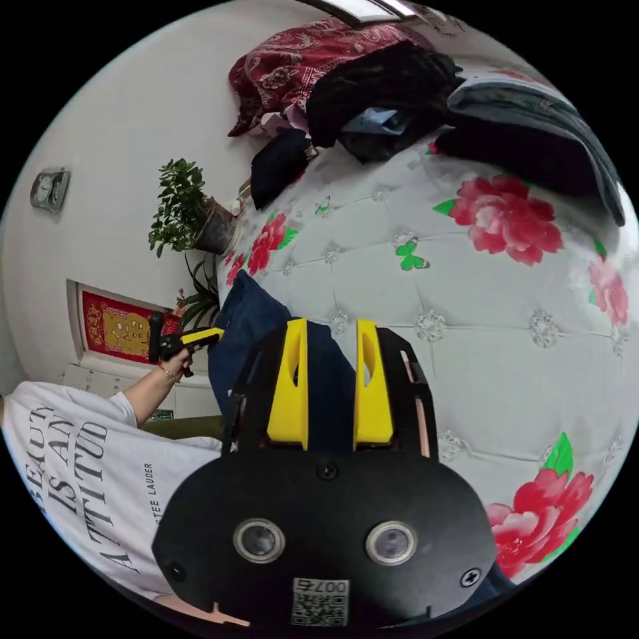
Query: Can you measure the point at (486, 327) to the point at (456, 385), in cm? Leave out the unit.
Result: 7.4
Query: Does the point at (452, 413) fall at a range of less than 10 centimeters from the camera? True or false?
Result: False
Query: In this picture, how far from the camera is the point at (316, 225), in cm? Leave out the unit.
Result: 42.2
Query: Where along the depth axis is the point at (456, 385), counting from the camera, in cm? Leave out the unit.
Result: 17.3
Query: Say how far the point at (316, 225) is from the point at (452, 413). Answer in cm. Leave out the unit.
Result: 45.6
